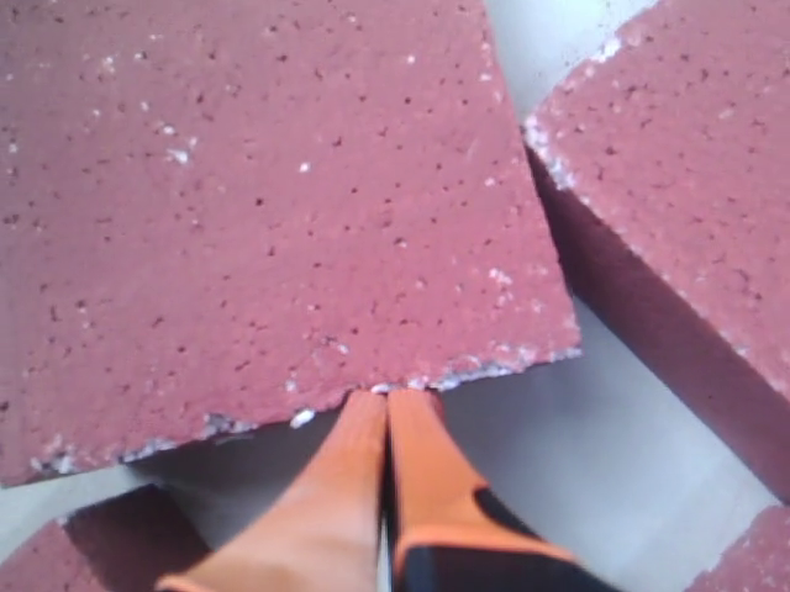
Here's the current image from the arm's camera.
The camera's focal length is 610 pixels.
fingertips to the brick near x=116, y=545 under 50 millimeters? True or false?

false

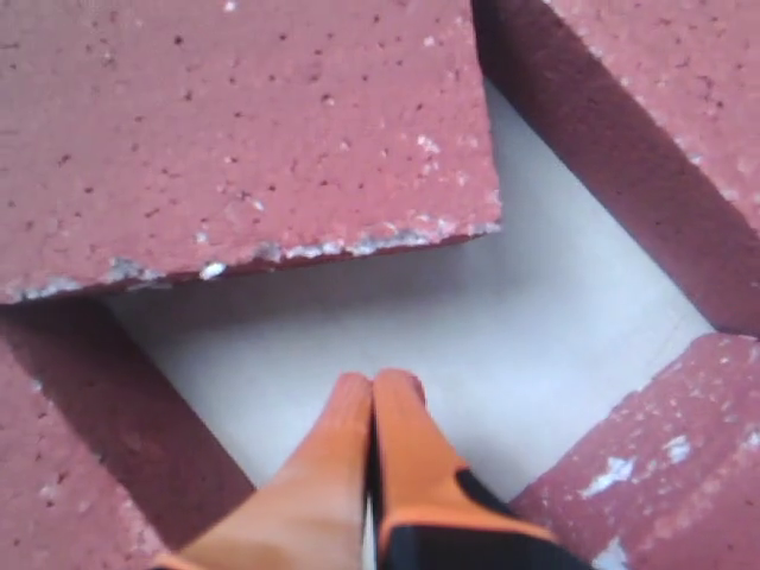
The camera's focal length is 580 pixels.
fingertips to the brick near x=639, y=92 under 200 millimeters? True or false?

true

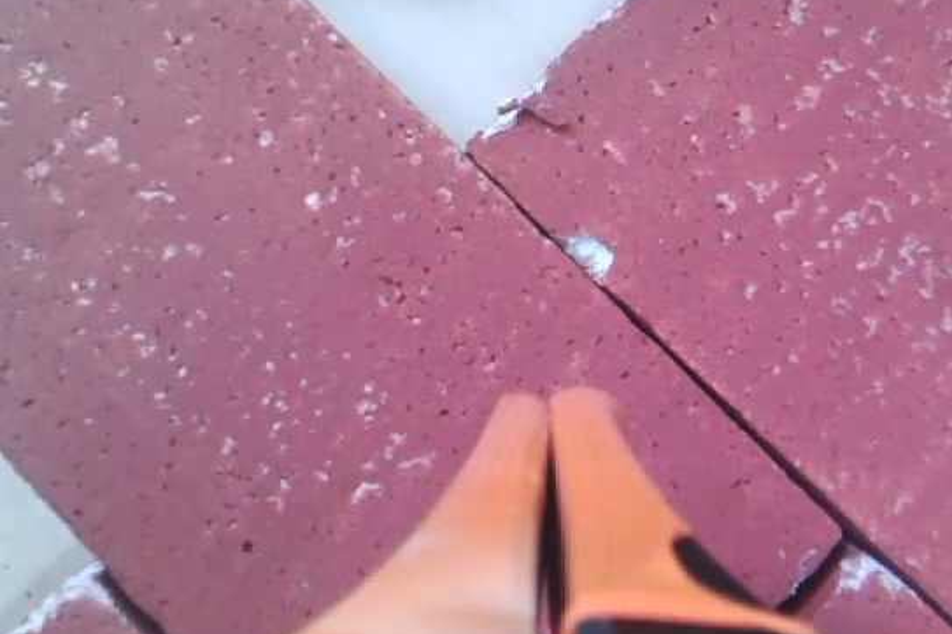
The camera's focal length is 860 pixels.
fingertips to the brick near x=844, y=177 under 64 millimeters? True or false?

false

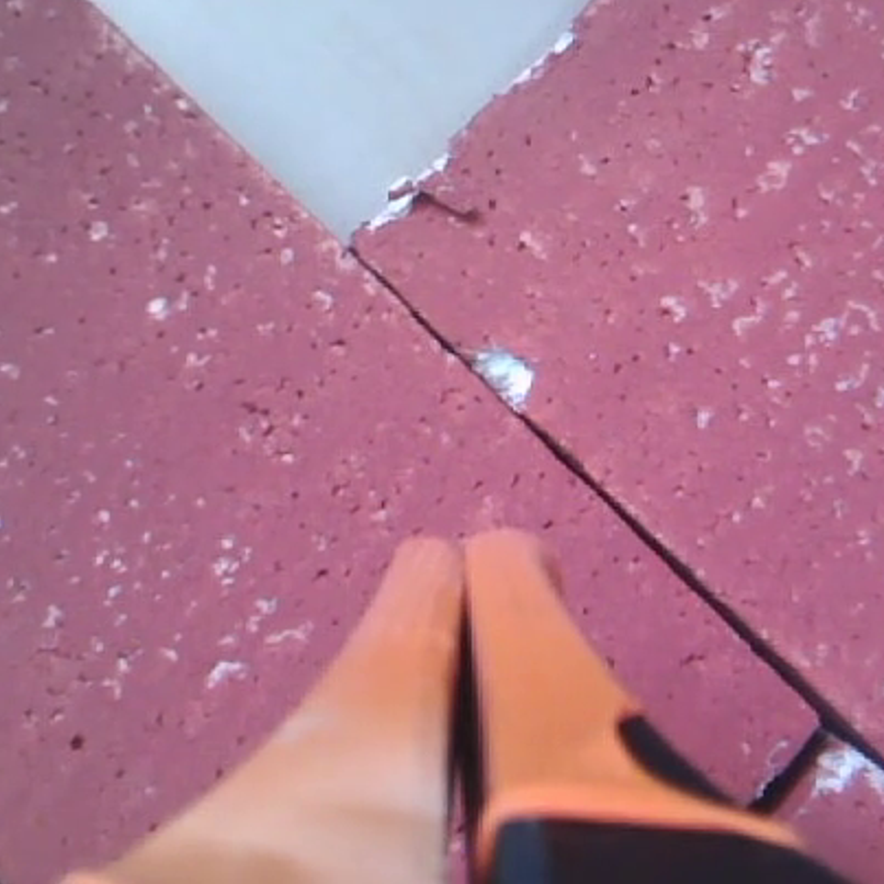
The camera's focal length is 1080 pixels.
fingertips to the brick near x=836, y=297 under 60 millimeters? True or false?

false

